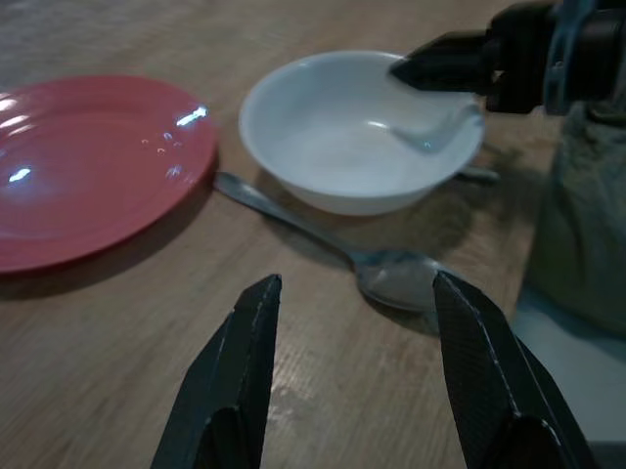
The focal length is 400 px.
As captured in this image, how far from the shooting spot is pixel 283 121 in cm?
30.9

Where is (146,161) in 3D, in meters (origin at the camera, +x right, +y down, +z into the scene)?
(-0.123, -0.052, 0.292)

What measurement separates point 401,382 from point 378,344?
0.023 m

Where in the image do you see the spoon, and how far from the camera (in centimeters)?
(392, 279), 23.1 centimeters

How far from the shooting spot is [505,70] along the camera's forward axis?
24.4 centimetres

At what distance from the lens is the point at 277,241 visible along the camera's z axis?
0.265 m

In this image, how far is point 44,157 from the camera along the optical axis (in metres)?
0.296

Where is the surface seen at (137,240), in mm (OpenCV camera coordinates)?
(-115, 5, 259)

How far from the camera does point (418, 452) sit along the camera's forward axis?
0.193m

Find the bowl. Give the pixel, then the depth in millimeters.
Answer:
[362,137], 325 millimeters

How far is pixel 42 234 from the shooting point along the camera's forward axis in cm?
25.0

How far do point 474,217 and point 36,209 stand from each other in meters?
0.296

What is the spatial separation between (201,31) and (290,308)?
0.363 meters

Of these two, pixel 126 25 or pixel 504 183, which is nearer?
pixel 504 183

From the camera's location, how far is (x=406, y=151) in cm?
31.3

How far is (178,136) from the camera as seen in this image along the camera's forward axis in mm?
310

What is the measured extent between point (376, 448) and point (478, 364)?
0.455ft

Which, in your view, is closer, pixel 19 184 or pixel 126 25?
pixel 19 184

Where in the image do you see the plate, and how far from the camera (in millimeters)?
(89, 167), 288 millimeters
